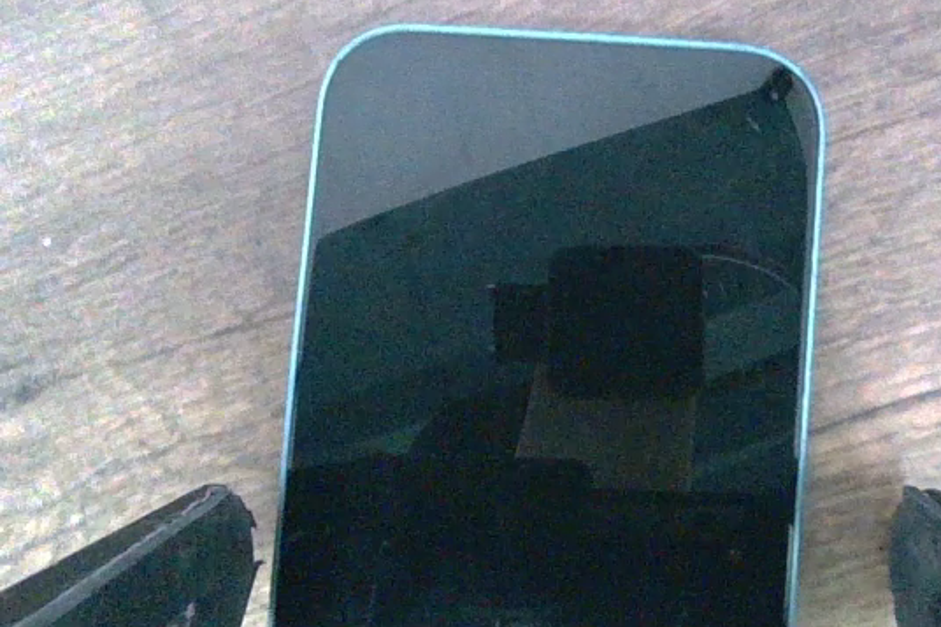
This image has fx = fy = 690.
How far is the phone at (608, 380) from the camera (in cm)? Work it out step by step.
True size ≈ 7.3 cm
Endpoints: (294, 360), (807, 393)
Size in the image = √((807 − 294)² + (393 − 360)²) = 514 px
Distance from the camera = focal length × true size / size in the image = 690 × 7.3 / 514 = 9.8 cm
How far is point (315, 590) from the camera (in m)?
0.098
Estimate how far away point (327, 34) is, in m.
0.107
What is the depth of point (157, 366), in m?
0.106
